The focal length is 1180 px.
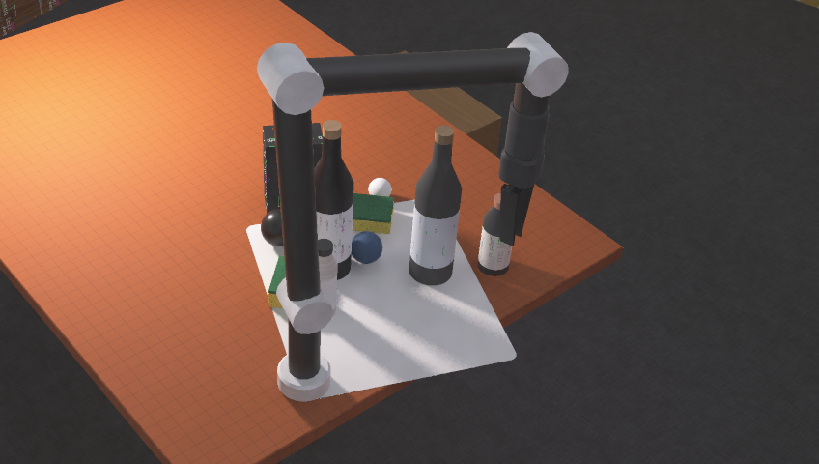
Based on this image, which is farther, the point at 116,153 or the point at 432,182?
the point at 116,153

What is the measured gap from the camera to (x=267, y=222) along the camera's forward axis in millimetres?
2040

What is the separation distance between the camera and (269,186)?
82.35 inches

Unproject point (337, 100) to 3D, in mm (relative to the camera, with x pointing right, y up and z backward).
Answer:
(-149, 273, -2434)

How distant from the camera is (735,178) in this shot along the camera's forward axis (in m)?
3.872

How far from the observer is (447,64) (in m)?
1.535

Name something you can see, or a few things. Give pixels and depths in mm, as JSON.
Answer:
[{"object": "bottle", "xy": [490, 244], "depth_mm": 2011}]

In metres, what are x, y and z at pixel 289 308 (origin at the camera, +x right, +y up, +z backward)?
(-0.174, -0.111, -1.699)

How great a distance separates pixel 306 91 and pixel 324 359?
1.772 ft

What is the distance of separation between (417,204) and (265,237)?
0.294 metres

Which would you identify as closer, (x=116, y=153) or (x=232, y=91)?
(x=116, y=153)

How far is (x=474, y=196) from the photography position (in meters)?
2.220

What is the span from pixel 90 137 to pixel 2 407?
1.003 meters

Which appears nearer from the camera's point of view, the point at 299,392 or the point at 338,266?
the point at 299,392

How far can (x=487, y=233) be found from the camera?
78.85 inches

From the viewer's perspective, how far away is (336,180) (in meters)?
1.891

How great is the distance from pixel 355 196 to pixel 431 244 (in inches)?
9.46

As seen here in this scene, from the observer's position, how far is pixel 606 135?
4010 millimetres
